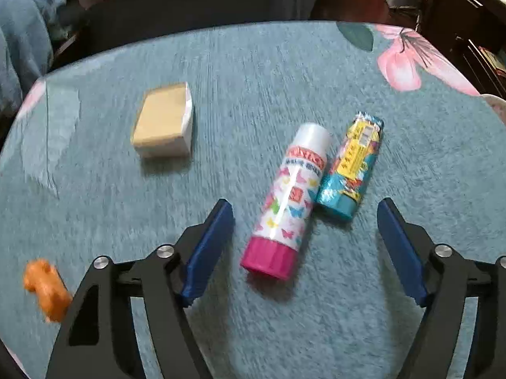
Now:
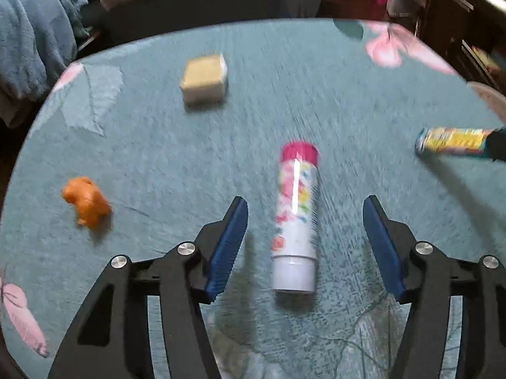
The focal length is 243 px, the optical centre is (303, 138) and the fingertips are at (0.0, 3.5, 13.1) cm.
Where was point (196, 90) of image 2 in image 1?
[151, 146]
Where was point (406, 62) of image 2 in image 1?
[426, 82]
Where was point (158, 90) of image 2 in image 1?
[113, 132]
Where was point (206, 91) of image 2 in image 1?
[164, 148]
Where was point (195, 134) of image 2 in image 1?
[153, 210]
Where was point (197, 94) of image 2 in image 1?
[153, 151]
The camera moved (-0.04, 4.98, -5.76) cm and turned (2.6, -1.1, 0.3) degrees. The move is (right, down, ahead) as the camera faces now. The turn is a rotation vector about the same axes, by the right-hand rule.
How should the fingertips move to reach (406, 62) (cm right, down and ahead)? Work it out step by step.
In image 1: (426, 82)
Lens distortion: too large to triangulate
Depth ≈ 28.0 cm
Right of the camera ≈ 13.1 cm
Down from the camera ≈ -9.7 cm
Offset = (right, down, depth) - fingertips = (13.1, -9.7, 28.0) - (0.0, 3.5, 13.1) = (13.1, -13.2, 14.9) cm
Would the fingertips close on that exact spot? no
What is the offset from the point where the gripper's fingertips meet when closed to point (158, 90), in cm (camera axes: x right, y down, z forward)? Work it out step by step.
In image 1: (113, 132)
Lens distortion: too large to triangulate
Depth ≈ 20.4 cm
Right of the camera ≈ -14.2 cm
Down from the camera ≈ -4.7 cm
Offset = (right, down, depth) - fingertips = (-14.2, -4.7, 20.4) - (0.0, 3.5, 13.1) = (-14.2, -8.2, 7.3) cm
Would the fingertips close on that exact spot? no
